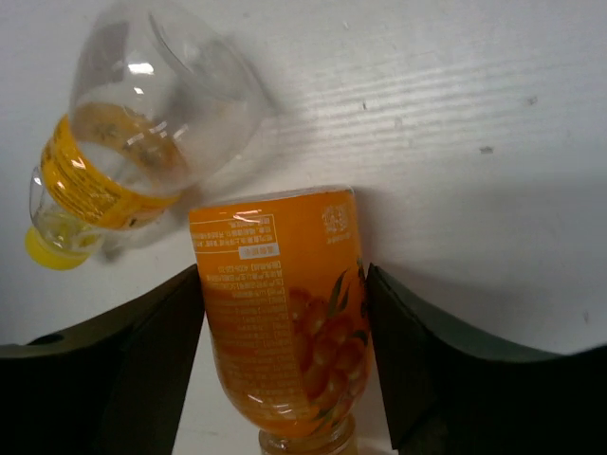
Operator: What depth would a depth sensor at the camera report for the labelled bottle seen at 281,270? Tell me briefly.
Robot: Depth: 119 mm.
